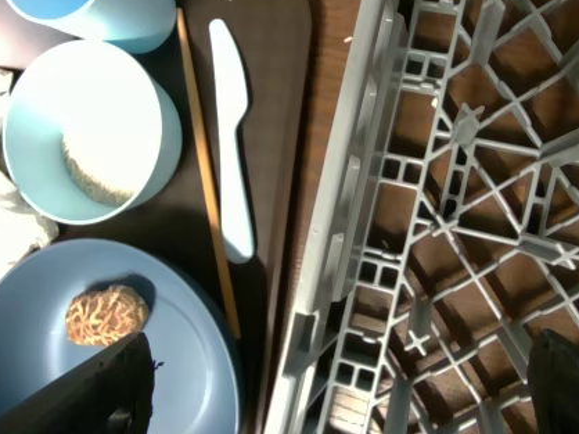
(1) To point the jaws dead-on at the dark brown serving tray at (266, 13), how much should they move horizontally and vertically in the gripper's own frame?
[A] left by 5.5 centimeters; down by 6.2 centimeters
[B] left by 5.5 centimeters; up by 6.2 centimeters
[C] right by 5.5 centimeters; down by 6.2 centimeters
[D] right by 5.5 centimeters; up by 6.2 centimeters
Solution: [B] left by 5.5 centimeters; up by 6.2 centimeters
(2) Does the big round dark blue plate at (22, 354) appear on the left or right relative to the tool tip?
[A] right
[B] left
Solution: [B] left
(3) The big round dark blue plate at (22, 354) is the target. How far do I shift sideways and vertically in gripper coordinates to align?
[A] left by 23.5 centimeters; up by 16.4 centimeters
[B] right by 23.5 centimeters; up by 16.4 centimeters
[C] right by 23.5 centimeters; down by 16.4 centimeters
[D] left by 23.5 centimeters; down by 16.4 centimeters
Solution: [D] left by 23.5 centimeters; down by 16.4 centimeters
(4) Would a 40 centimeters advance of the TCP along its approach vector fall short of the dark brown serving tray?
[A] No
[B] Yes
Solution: [A] No
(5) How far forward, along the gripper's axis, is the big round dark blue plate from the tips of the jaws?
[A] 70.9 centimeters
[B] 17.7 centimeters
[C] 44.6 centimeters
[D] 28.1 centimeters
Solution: [B] 17.7 centimeters
